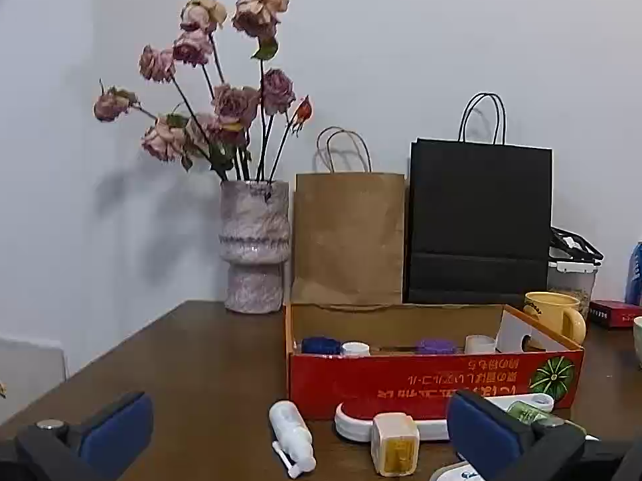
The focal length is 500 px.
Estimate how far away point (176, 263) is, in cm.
101.9
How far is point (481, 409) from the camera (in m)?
0.117
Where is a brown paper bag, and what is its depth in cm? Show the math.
Location: (346, 215)
Opposite edges: (293, 214), (404, 217)
Apparent size = sqrt((404 - 293)^2 + (217 - 214)^2) = 111 px
Real size: about 20.9 cm
Distance from the camera = focal length * real size / apparent size = 500 * 20.9 / 111 = 94.1 cm
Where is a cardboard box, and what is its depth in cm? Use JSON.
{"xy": [534, 359], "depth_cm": 47.6}
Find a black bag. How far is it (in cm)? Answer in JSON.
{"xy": [479, 203], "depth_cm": 81.0}
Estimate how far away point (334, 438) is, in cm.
44.5
